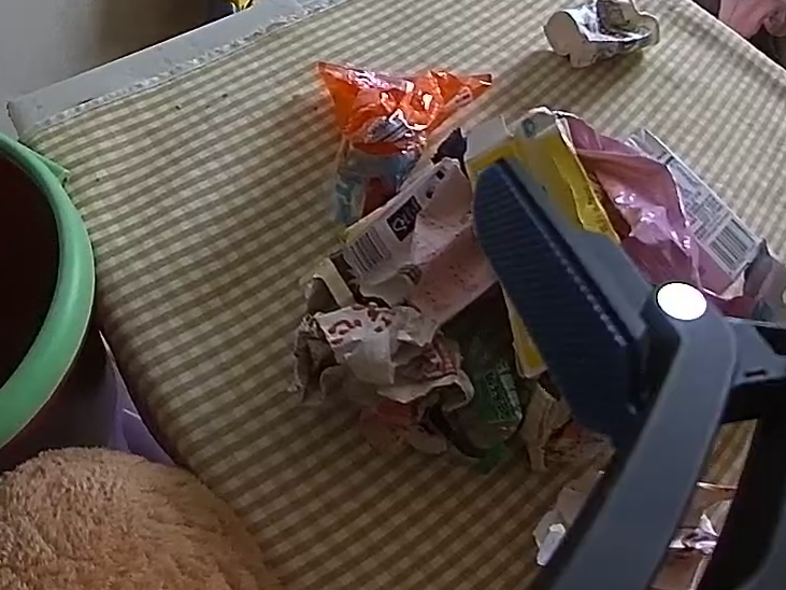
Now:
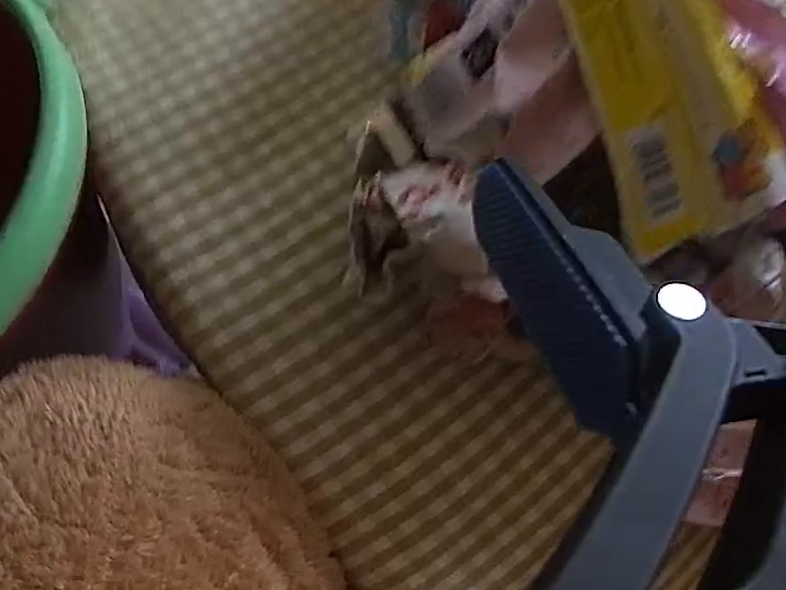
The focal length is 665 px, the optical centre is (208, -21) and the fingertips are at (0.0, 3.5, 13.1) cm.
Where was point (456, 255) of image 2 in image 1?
[370, 371]
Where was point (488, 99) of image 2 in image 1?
[406, 256]
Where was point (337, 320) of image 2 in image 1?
[289, 421]
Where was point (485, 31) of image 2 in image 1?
[409, 202]
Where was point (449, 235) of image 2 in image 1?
[364, 356]
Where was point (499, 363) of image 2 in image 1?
[419, 454]
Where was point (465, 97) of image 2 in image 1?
[390, 253]
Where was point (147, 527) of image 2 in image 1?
[138, 561]
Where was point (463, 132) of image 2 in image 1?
[387, 280]
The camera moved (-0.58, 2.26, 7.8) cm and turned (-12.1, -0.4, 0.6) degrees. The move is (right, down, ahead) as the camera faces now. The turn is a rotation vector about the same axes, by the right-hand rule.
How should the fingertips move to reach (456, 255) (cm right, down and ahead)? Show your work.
Same point in image 1: (370, 371)
Lens distortion: large, but it has little effect on this depth
With the camera's turn undone = (370, 371) rotated by (12.1, 0.4, -0.6) degrees = (363, 199)
Shift in x = 363 - 456 = -93 px
Pixels from centre = 363 - 208 = 155 px
Depth = (focal length * move right - pixels from centre * move ahead) / shift = (665 * (-0.58) - 155 * 7.8) / (-93) = (-385.7 - 1209) / (-93) = -1594.7 / (-93) = 17.1 cm
Right of the camera: about 7.2 cm
Down from the camera: about 8.0 cm
Offset = (right, down, depth) - fingertips = (7.2, 8.0, 17.1) - (0.0, 3.5, 13.1) = (7.2, 4.5, 4.0) cm
If I closed now, would that point be between the fingertips? no
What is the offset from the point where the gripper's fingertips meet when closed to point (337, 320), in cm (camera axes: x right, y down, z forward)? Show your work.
Same point in image 1: (289, 421)
Lens distortion: too large to triangulate
Depth by eye: about 22.1 cm
Right of the camera: about 4.8 cm
Down from the camera: about 12.7 cm
Offset = (right, down, depth) - fingertips = (4.8, 12.7, 22.1) - (0.0, 3.5, 13.1) = (4.8, 9.2, 9.0) cm
If I closed now, would that point be between the fingertips? no
